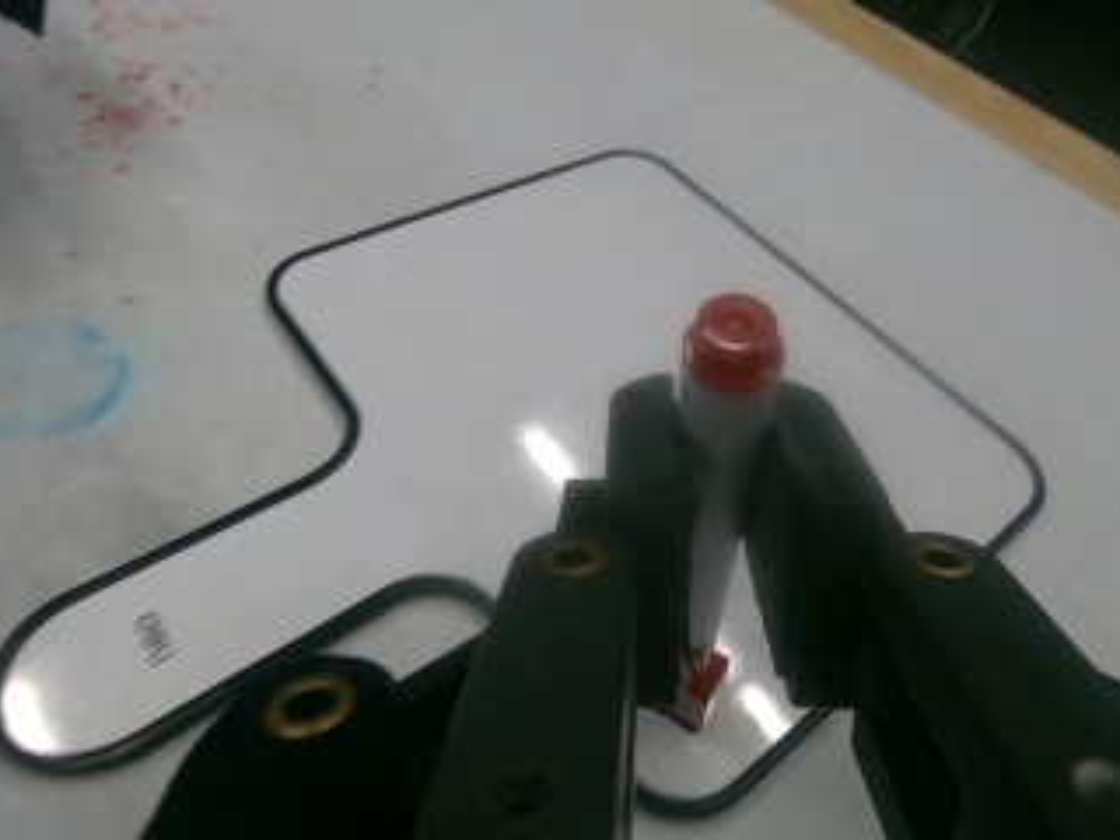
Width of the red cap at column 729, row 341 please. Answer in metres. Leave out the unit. 0.011
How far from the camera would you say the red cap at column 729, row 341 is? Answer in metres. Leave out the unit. 0.085
